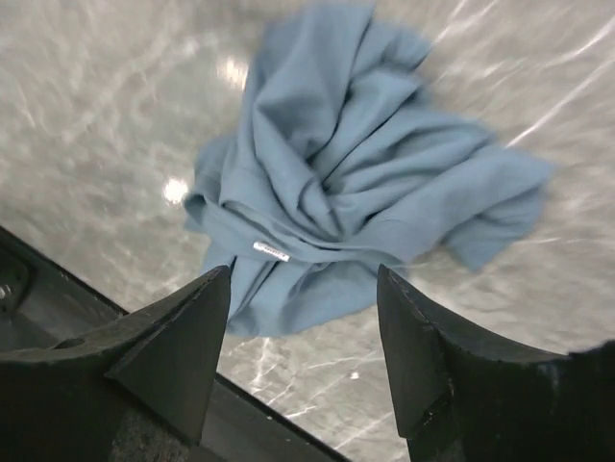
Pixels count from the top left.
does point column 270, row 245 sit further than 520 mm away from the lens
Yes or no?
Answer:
no
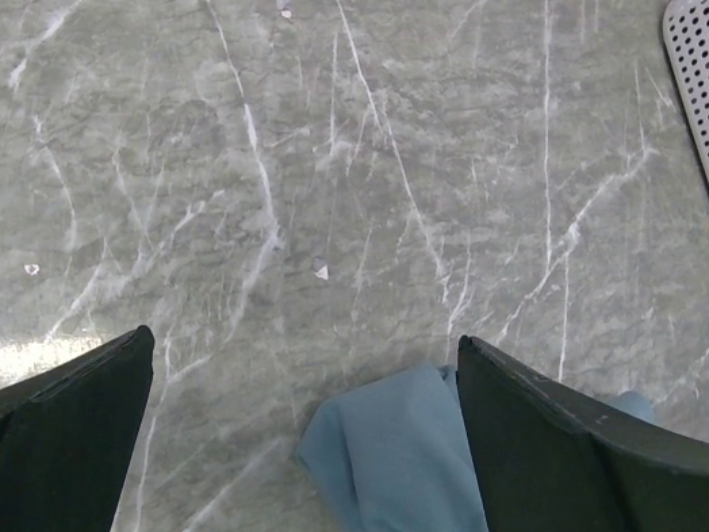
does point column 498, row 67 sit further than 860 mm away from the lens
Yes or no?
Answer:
no
